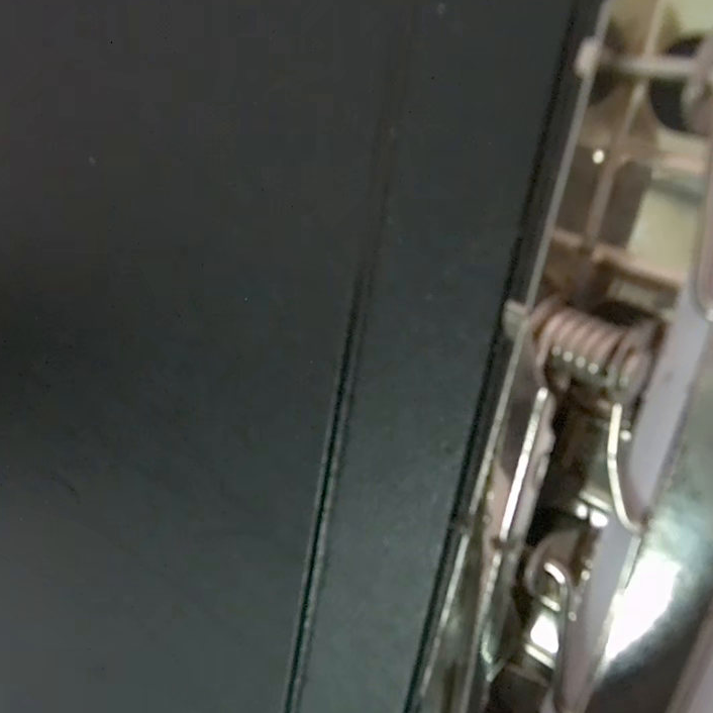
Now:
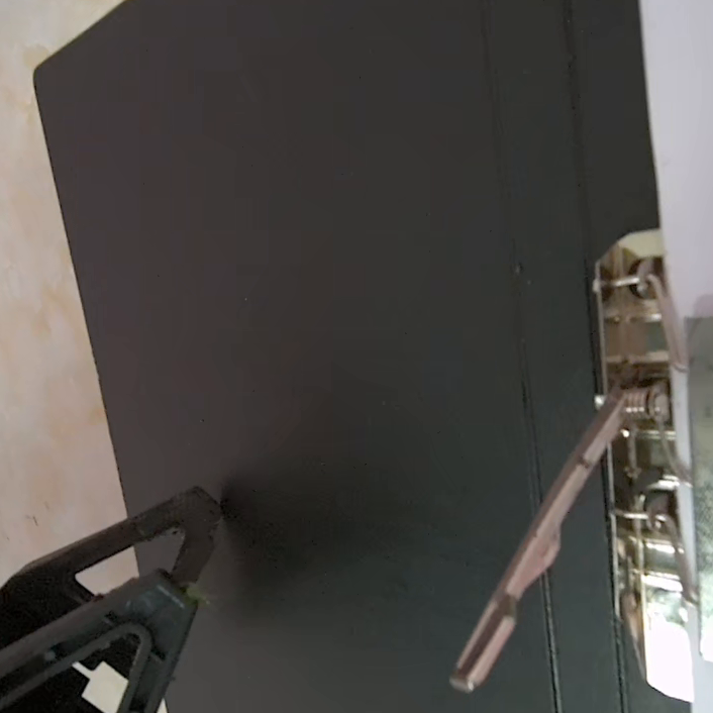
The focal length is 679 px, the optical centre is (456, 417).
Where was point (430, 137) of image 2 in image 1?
out of view
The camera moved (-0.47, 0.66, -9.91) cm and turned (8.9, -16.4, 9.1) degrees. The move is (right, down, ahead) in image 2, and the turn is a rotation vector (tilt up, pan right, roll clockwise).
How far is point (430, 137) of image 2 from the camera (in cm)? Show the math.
Same point in image 1: out of view, so can't triangulate
Depth ≈ 17.2 cm
